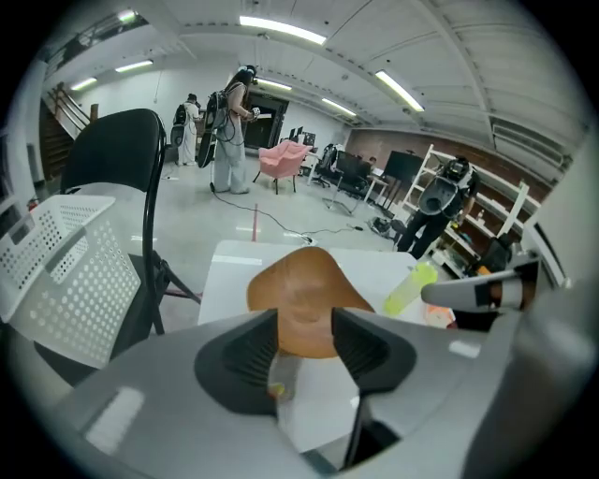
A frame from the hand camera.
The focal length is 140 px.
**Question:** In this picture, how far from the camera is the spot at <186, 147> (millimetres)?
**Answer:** about 2089mm

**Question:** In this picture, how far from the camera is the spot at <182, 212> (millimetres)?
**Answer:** about 1076mm

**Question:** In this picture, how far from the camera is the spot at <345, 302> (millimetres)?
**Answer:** about 297mm

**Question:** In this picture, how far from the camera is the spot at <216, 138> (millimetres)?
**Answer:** about 1174mm

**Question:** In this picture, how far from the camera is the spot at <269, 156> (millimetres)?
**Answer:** about 2062mm

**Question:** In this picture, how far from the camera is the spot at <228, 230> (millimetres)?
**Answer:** about 1100mm

